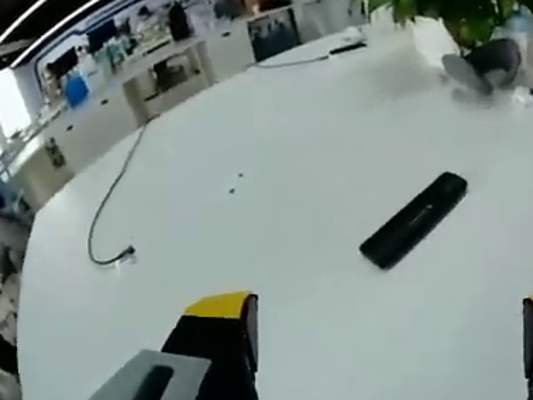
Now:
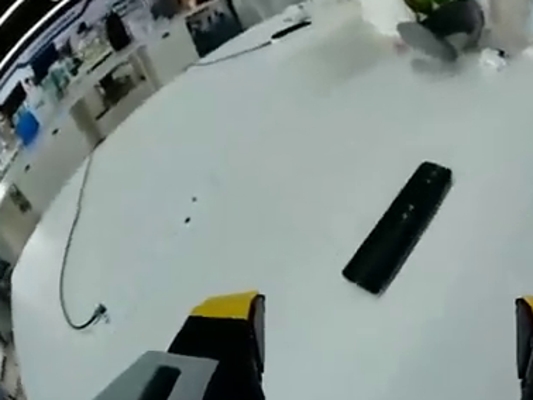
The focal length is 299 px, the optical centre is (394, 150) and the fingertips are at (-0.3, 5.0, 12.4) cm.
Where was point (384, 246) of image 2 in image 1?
[399, 233]
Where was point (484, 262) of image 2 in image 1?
[483, 259]
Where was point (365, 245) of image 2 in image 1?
[383, 230]
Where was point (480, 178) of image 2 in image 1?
[495, 193]
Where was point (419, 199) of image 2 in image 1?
[437, 200]
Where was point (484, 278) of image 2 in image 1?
[488, 273]
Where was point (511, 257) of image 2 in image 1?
[512, 259]
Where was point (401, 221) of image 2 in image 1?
[417, 216]
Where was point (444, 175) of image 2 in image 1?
[461, 185]
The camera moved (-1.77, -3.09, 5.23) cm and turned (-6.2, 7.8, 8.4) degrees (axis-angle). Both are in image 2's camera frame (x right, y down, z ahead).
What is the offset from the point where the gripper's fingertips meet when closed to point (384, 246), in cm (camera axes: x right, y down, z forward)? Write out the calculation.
In image 1: (399, 233)
Lens distortion: small
With the camera's turn undone = (399, 233) rotated by (6.2, -7.8, -8.4) degrees = (368, 201)
Disparity in y = 201 - 246 = -45 px
Pixels from centre = 201 - 150 = 51 px
Depth = (focal length * move down - pixels from centre * move ahead) / disparity = (299 * (-3.09) - 51 * 5.23) / (-45) = (-923.91 - 266.73) / (-45) = -1190.64 / (-45) = 26.5 cm
Right of the camera ~ -0.9 cm
Down from the camera ~ 8.8 cm
From the fingertips = (right, down, depth) - fingertips = (-0.9, 8.8, 26.5) - (-0.3, 5.0, 12.4) = (-0.6, 3.8, 14.1) cm
Would the fingertips close on that exact spot? no
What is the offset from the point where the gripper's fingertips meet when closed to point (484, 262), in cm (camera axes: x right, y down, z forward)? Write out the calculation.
In image 1: (483, 259)
Lens distortion: significant, but it mostly cancels in the depth
With the camera's turn undone = (483, 259) rotated by (6.2, -7.8, -8.4) degrees = (450, 211)
Disparity in y = 211 - 262 = -51 px
Pixels from centre = 211 - 150 = 61 px
Depth = (focal length * move down - pixels from centre * move ahead) / disparity = (299 * (-3.09) - 61 * 5.23) / (-51) = (-923.91 - 319.03) / (-51) = -1242.94 / (-51) = 24.4 cm
Right of the camera ~ 7.9 cm
Down from the camera ~ 9.9 cm
From the fingertips = (right, down, depth) - fingertips = (7.9, 9.9, 24.4) - (-0.3, 5.0, 12.4) = (8.2, 4.9, 12.0) cm
Would the fingertips close on that exact spot? no
